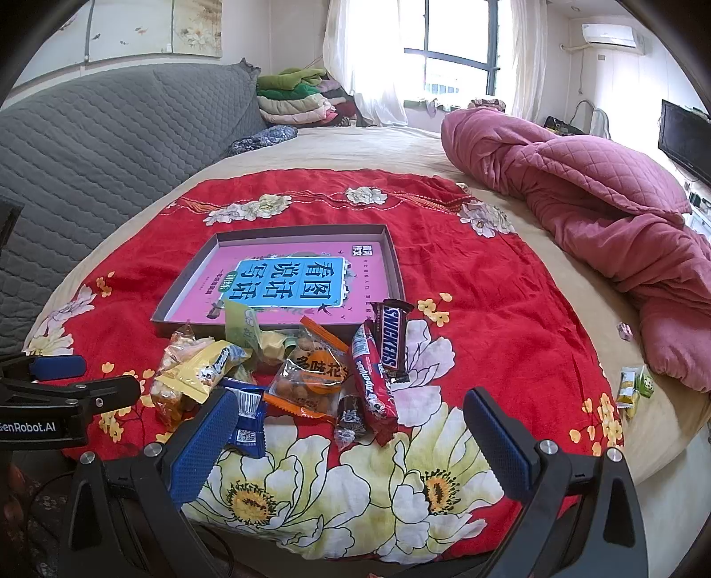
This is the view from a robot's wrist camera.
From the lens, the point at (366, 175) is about 679 mm away.
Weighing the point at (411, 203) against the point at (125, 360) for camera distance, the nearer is the point at (125, 360).
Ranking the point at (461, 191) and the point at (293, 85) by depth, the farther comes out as the point at (293, 85).
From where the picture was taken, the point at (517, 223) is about 550 mm away.
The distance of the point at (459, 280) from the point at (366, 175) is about 472 mm.
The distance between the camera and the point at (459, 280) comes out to 358 mm.
